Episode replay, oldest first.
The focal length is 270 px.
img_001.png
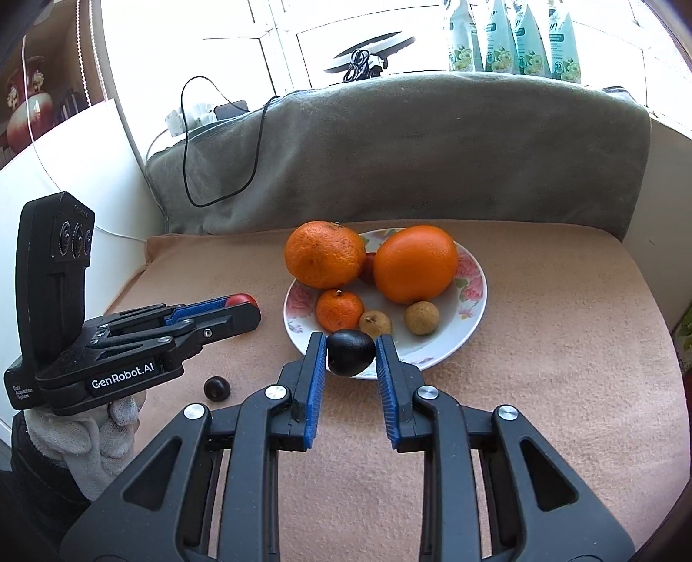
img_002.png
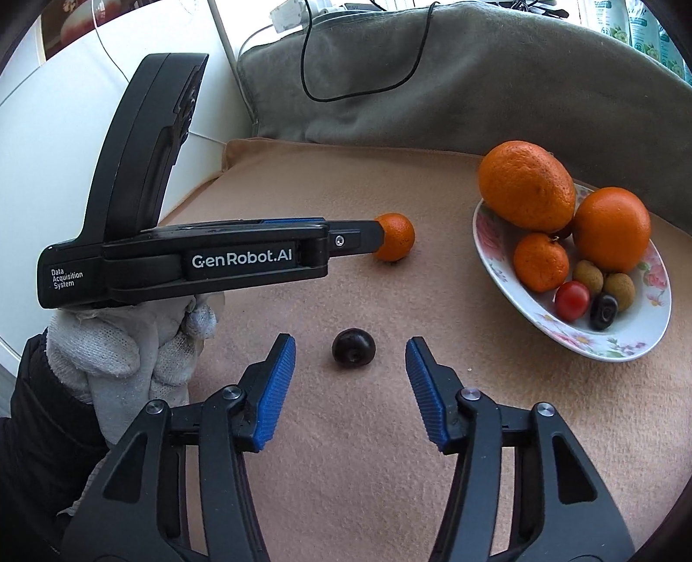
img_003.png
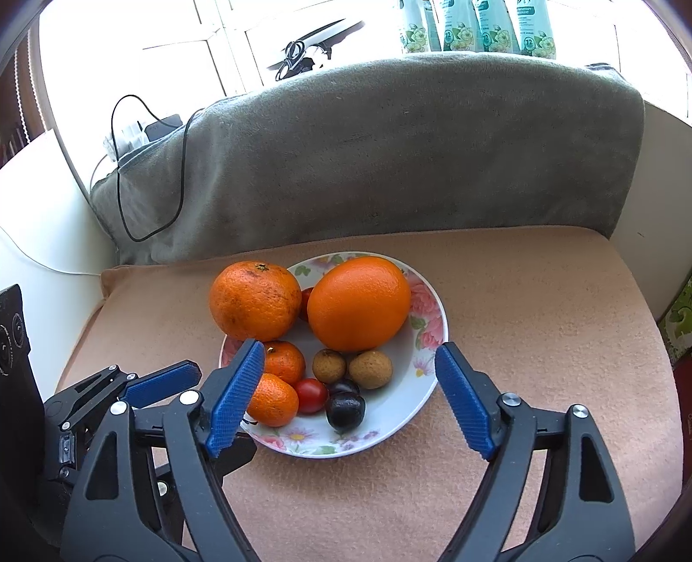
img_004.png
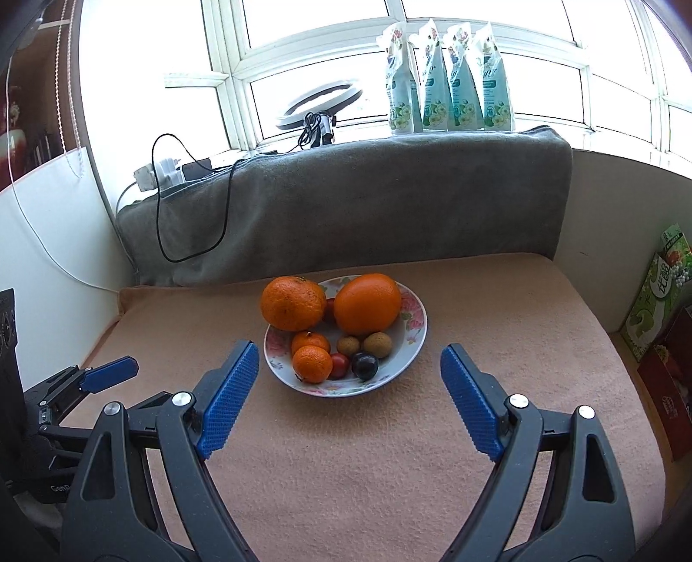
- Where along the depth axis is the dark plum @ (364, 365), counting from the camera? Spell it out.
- two hundred twenty-eight millimetres
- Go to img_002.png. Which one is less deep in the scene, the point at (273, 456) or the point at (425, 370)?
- the point at (425, 370)
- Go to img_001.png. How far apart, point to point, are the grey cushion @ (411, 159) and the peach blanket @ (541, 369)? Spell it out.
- two hundred thirty-nine millimetres
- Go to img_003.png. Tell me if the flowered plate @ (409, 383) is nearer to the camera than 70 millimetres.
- no
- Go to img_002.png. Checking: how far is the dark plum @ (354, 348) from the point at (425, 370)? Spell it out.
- sixty millimetres
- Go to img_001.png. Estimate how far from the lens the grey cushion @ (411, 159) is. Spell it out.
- two hundred sixty-three millimetres
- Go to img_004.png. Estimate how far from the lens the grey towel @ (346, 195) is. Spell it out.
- three hundred twenty-six millimetres
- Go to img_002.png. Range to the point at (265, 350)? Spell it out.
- one hundred seventy-one millimetres
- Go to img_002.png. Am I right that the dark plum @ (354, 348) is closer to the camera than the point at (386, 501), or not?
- no
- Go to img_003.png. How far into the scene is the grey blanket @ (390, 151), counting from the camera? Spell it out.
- two hundred seven millimetres
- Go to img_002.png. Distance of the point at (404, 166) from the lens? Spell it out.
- two hundred eighty-four millimetres
